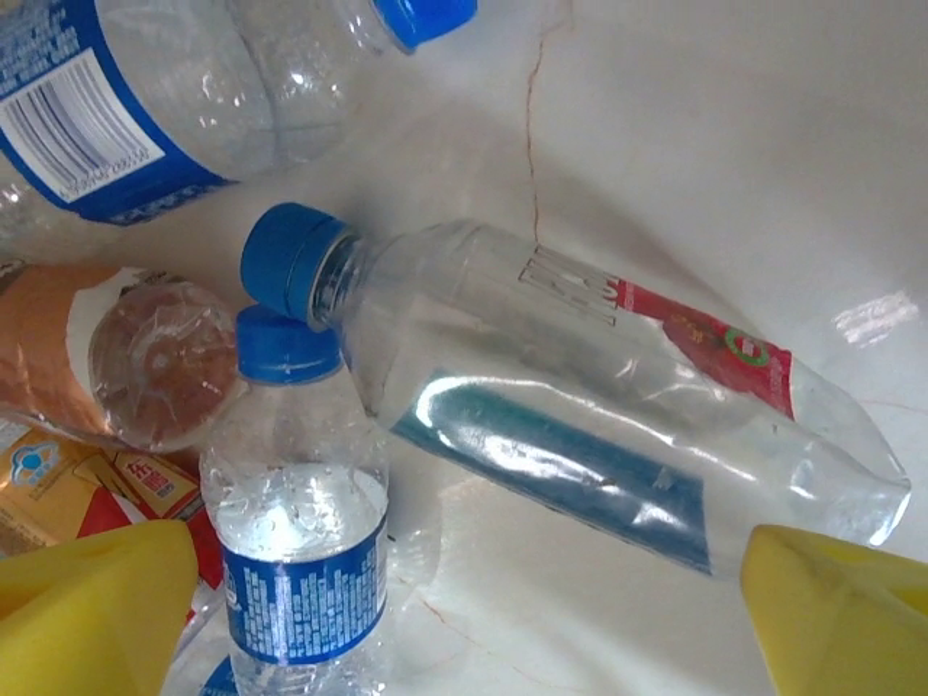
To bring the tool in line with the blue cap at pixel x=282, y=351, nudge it left.
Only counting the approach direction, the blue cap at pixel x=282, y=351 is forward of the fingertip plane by 73 mm.
